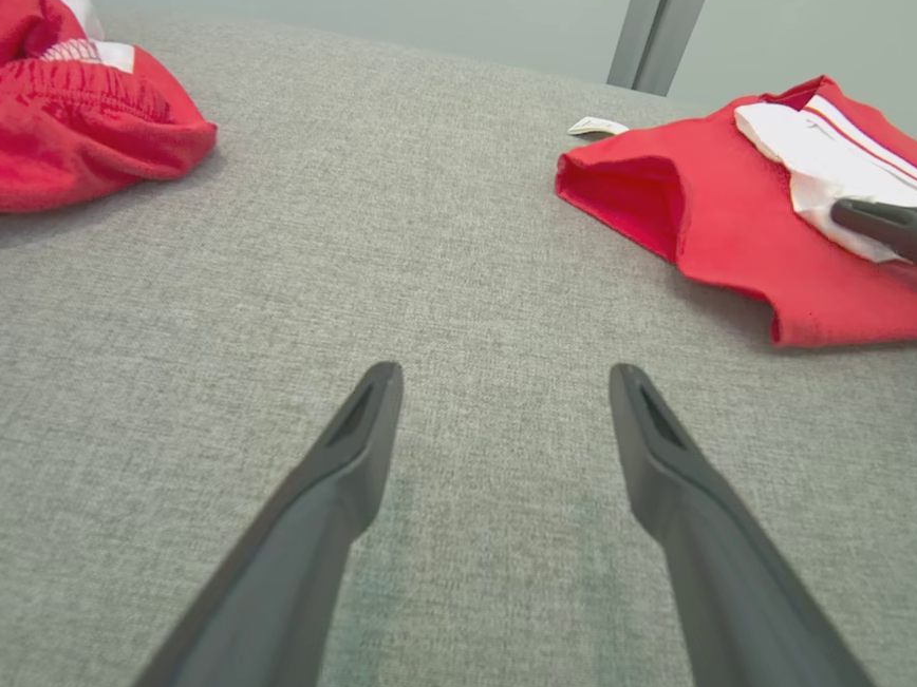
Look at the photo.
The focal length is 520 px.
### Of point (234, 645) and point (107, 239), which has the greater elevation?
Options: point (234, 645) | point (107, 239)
point (234, 645)

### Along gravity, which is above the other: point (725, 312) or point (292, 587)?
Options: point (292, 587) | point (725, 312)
point (292, 587)

